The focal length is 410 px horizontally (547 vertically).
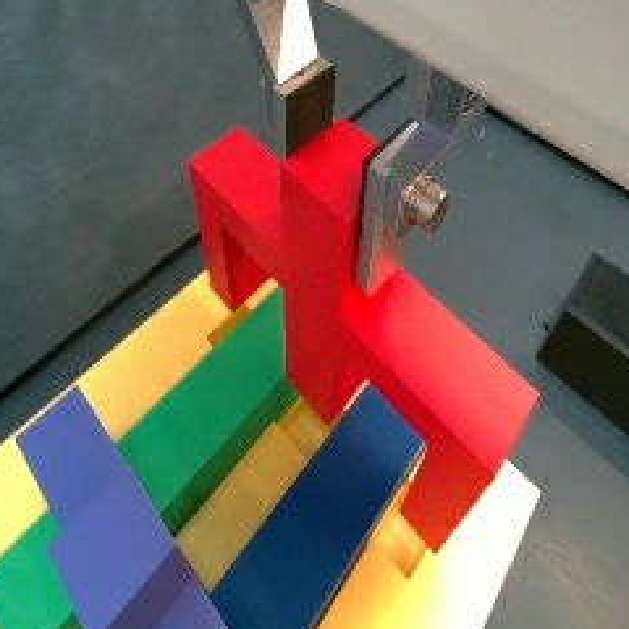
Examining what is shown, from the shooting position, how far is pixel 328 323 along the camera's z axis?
6.06 inches

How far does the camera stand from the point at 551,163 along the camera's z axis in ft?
1.568

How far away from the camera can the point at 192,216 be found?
0.371m

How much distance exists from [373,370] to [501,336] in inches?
9.67

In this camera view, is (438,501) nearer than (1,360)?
Yes

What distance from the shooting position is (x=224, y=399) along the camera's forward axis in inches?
8.39

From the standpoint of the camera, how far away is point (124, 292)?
350 mm

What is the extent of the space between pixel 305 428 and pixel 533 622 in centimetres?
16.2

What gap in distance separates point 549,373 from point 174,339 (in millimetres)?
291

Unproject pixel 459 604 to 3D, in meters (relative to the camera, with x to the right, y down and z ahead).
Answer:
(0.071, 0.106, 0.199)

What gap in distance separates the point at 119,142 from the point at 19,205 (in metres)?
0.082

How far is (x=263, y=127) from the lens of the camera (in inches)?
16.33

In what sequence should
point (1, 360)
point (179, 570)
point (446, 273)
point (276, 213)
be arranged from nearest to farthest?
point (179, 570) → point (276, 213) → point (1, 360) → point (446, 273)

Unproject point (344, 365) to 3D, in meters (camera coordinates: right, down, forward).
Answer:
(0.013, 0.016, 0.172)

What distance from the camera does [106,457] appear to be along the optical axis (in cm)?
17.8

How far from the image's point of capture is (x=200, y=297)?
0.280 metres

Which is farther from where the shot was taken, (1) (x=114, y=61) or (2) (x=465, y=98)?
(1) (x=114, y=61)

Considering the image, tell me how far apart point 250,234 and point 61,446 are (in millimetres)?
110

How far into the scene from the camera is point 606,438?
12.15 inches

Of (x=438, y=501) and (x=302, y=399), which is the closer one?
(x=438, y=501)

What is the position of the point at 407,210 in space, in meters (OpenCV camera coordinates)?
(0.025, -0.021, 0.111)

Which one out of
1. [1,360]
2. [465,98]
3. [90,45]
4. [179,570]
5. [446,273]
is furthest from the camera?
[446,273]
